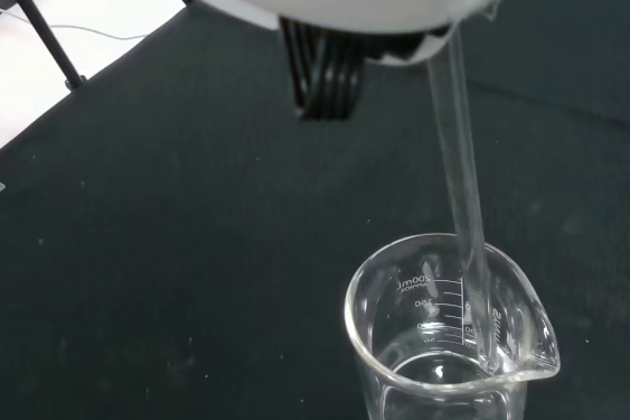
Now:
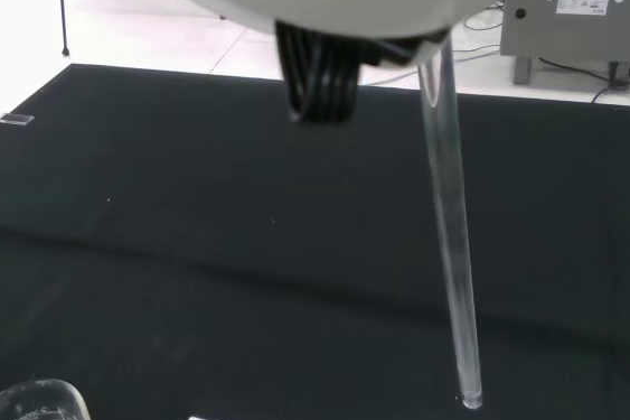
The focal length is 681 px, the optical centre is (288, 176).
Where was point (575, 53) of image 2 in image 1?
out of view
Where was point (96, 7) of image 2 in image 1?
out of view
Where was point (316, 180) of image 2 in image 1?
out of view
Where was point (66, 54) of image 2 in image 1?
out of view
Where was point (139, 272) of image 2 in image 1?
[498, 112]
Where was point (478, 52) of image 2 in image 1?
out of view
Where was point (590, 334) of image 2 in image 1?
out of view
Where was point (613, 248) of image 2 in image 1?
out of view
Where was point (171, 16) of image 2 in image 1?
out of view
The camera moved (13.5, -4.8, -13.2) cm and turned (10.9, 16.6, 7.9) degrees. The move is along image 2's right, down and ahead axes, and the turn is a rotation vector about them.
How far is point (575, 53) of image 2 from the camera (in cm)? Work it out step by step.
Same point in image 1: out of view, so can't triangulate
Estimated depth ≈ 215.6 cm
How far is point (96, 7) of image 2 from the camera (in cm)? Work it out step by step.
Same point in image 1: out of view, so can't triangulate
Estimated depth ≈ 317.0 cm
